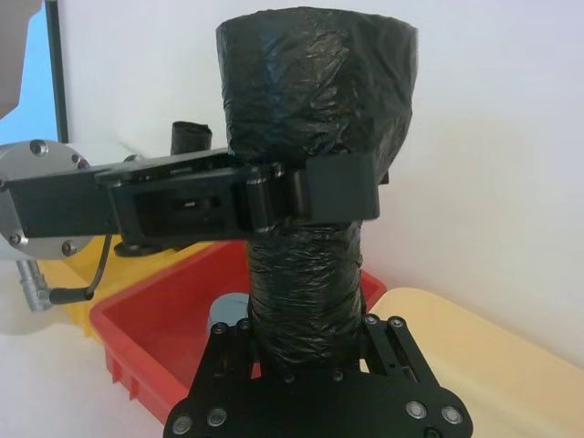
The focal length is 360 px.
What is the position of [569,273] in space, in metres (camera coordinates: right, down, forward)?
(0.265, 0.052, 0.340)

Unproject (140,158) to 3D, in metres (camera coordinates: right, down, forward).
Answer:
(-0.288, -0.114, 0.670)

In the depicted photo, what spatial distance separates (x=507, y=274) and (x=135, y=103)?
2.086 ft

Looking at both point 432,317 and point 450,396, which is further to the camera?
point 432,317

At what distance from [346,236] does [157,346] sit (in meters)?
0.29

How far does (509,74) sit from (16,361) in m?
0.50

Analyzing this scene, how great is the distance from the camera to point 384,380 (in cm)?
11.2

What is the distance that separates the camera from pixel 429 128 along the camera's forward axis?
1.224 ft

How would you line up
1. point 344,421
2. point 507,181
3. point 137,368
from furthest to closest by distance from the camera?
point 507,181 → point 137,368 → point 344,421

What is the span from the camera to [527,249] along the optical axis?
0.35m

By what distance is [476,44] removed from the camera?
32.9 cm

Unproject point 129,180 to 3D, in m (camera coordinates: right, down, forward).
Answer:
(-0.045, -0.011, 0.099)

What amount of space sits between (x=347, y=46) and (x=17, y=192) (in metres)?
0.14

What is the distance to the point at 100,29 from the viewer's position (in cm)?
63.8

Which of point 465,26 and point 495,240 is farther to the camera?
point 495,240

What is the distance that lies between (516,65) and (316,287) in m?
0.32

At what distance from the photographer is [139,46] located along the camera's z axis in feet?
1.94

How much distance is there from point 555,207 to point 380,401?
0.32 metres

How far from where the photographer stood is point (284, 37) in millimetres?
95

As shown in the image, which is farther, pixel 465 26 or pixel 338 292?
pixel 465 26

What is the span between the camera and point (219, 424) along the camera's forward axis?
0.325 ft

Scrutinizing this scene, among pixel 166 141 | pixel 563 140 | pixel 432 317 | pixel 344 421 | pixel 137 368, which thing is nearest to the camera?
pixel 344 421

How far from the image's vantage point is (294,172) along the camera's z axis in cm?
9.7
